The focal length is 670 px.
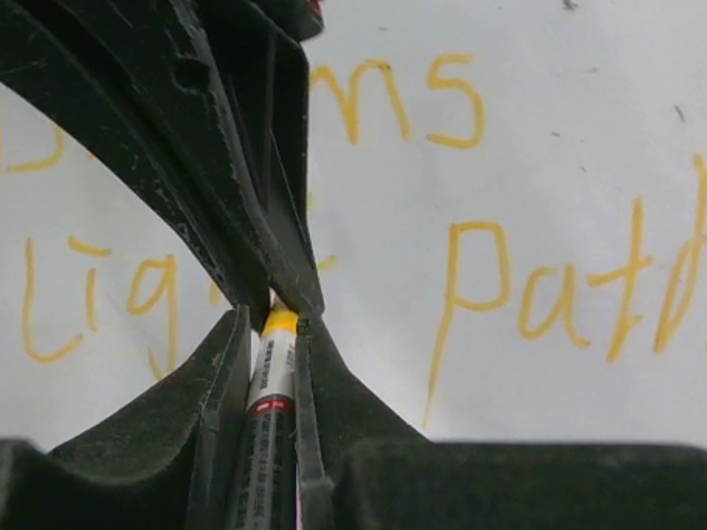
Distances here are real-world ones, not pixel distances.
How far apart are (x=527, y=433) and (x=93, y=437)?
261mm

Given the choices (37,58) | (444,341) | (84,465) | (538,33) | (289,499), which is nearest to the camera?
(84,465)

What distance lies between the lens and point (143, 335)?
1.039 feet

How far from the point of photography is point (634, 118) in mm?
279

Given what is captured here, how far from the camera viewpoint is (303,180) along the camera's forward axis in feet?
0.658

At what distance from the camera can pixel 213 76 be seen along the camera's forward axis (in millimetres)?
142

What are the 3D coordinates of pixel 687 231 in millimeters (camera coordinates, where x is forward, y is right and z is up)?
(287, 136, 14)

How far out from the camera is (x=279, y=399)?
4.56 inches

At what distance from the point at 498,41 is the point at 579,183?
6.8 cm

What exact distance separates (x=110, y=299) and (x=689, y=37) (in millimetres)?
272

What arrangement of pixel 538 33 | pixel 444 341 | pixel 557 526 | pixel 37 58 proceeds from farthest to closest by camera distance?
pixel 444 341 > pixel 538 33 > pixel 37 58 > pixel 557 526

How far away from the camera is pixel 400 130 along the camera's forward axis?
28.9 centimetres

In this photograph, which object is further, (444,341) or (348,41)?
(444,341)

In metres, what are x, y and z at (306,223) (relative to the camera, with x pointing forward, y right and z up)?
(0.200, -0.015, 0.012)

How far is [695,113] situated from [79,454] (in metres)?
0.275

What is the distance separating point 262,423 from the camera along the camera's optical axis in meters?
0.108

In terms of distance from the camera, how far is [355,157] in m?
0.293

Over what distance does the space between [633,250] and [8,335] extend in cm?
29.2

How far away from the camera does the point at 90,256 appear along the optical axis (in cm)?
31.0

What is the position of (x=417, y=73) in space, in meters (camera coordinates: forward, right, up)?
(0.283, 0.026, 0.081)

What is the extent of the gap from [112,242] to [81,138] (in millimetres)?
168

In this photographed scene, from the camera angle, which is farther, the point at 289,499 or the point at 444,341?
the point at 444,341

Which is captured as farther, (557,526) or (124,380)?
(124,380)
